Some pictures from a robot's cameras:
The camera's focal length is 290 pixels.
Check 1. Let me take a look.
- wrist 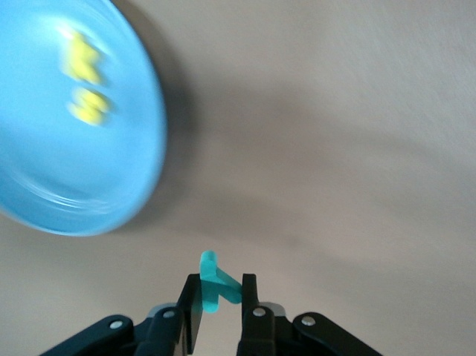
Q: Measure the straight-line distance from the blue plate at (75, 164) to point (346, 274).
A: 9.3 inches
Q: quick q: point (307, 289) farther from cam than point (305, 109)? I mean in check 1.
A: yes
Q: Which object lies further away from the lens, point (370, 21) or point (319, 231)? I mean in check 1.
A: point (319, 231)
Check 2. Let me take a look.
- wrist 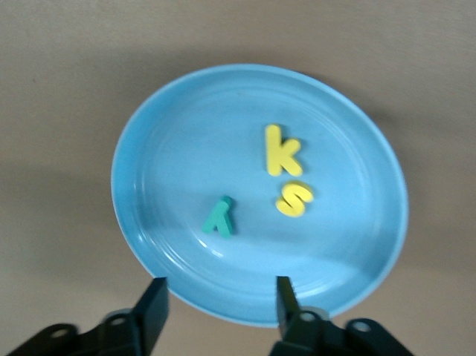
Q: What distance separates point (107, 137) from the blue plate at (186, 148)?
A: 2.6 inches
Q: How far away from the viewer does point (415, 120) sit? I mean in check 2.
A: 6.6 inches
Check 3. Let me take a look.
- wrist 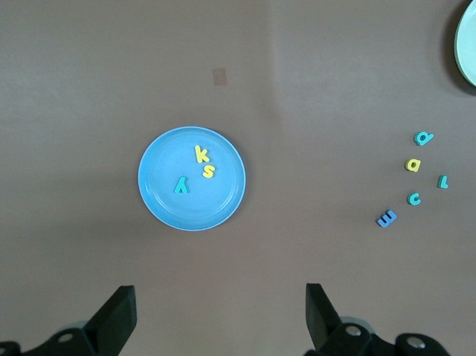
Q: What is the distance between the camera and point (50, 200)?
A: 21.6 inches
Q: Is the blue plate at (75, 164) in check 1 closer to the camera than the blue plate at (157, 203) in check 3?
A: yes
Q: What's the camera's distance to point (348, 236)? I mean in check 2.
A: 7.8 inches
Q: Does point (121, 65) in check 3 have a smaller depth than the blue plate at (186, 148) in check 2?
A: no
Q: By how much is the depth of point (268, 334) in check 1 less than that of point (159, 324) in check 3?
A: 20.3 inches
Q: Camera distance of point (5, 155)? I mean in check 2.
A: 9.6 inches
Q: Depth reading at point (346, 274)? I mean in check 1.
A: 8.7 inches
